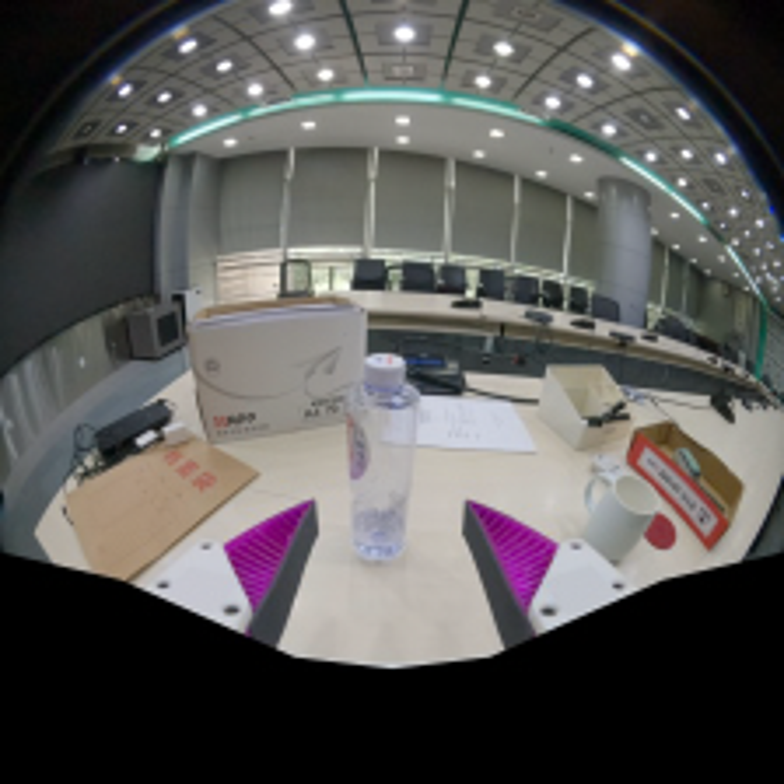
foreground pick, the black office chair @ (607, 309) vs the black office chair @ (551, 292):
black office chair @ (607, 309)
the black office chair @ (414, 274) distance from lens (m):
4.666
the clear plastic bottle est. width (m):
0.056
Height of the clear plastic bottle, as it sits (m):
0.232
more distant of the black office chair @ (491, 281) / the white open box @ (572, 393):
black office chair
